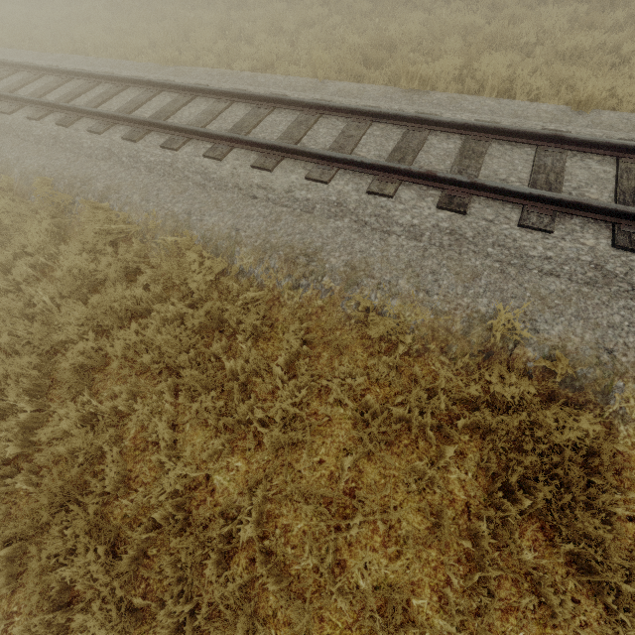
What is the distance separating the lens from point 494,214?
4.43 m

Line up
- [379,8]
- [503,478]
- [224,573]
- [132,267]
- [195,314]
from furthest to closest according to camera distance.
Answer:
[379,8] → [132,267] → [195,314] → [503,478] → [224,573]

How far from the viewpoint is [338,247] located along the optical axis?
4.58 meters

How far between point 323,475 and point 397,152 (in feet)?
16.6

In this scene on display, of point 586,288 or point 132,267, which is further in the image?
point 132,267

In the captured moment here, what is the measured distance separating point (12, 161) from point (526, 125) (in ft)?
34.3

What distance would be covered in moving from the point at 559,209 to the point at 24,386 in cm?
737

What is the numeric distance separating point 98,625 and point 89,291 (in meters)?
4.51

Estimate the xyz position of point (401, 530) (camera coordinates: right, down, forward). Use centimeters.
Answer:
(84, 213, 317)

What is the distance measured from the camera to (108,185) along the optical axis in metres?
6.02

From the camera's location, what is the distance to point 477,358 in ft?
12.6

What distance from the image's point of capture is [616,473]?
325 cm

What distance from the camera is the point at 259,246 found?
4.80m

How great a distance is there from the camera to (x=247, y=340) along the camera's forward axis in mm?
4449

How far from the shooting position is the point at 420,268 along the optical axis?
423 cm

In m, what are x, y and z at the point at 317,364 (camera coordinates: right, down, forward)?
(-0.01, 0.63, 4.22)

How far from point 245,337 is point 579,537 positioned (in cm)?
404

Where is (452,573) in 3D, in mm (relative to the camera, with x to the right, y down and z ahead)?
(1178, 2231, 2762)

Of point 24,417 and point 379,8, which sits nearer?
point 24,417

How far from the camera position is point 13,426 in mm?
3820

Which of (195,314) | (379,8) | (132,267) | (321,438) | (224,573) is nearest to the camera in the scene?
(224,573)

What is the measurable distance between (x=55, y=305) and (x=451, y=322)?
5.83 m

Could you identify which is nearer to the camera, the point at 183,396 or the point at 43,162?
the point at 183,396
